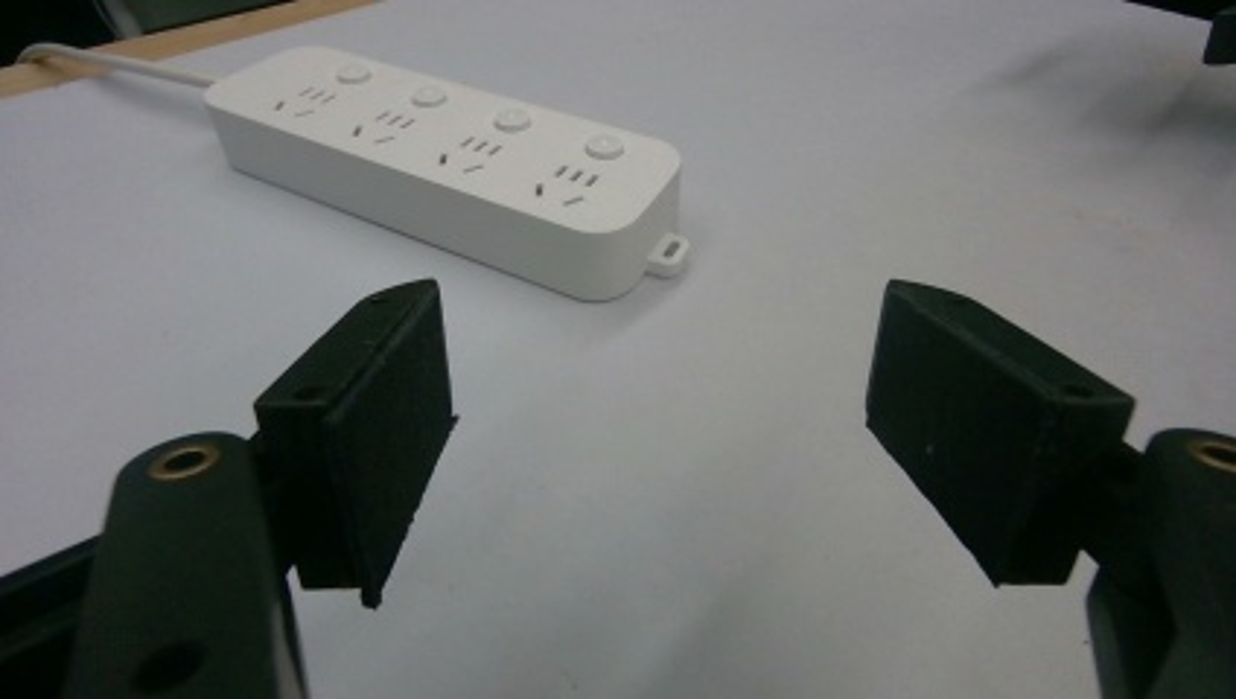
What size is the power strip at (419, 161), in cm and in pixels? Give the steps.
True span: about 20.3 cm
Endpoints: (208, 101), (679, 236)
Span in pixels = sqrt((679 - 208)^2 + (236 - 101)^2) = 490 px
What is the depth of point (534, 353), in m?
0.216
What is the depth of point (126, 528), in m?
0.060
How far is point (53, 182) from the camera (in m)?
0.276
